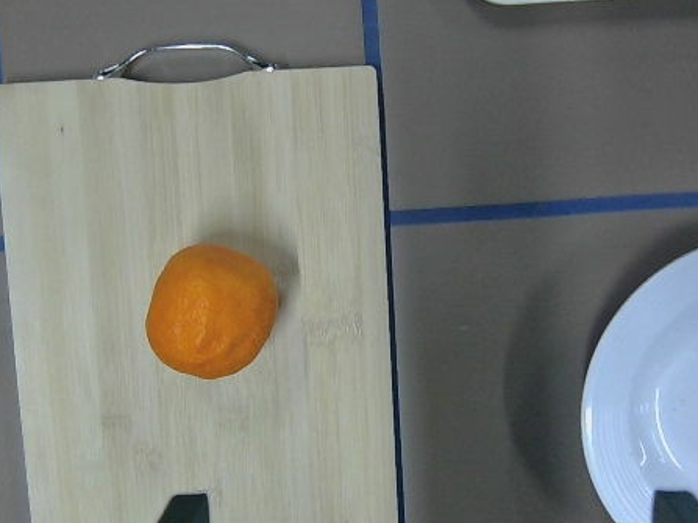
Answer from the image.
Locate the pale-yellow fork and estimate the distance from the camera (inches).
no pale-yellow fork visible
how far away is the spot at pixel <586, 166> from the camera in this shot
18.0 in
